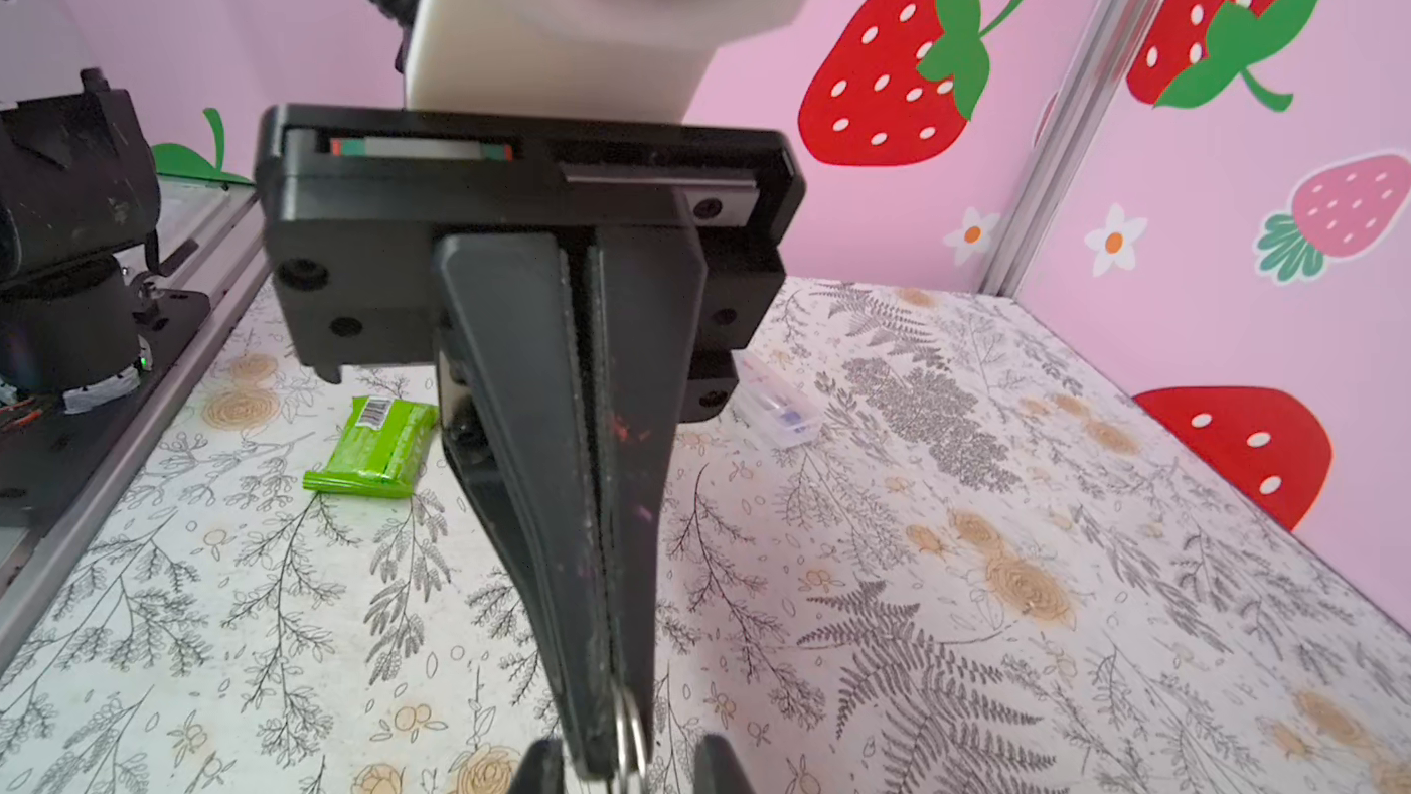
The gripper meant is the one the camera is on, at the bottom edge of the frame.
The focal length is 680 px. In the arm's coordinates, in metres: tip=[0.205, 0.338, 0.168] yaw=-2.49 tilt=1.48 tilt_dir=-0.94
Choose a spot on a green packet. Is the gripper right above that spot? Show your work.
Green packet: at (373, 466)
Where the gripper would land: (616, 792)
Error right in the picture ≈ -0.103 m
Error up in the picture ≈ 0.227 m
Picture right, in the arm's axes = (cos(yaw), sin(yaw)) = (cos(-2.49), sin(-2.49)) = (-0.795, -0.606)
Picture up, in the arm's axes = (-sin(yaw), cos(yaw)) = (0.606, -0.795)
Move = error right * picture right + error up * picture up = -0.103 * (-0.795, -0.606) + 0.227 * (0.606, -0.795) = (0.219, -0.118) m
Target = tip + move = (0.205, 0.338) + (0.219, -0.118) = (0.424, 0.220) m
Length of the move = sqrt(0.219^2 + (-0.118)^2) = 0.249 m
Lined up (within 0.02 m)? 0.249 >= 0.02, so no
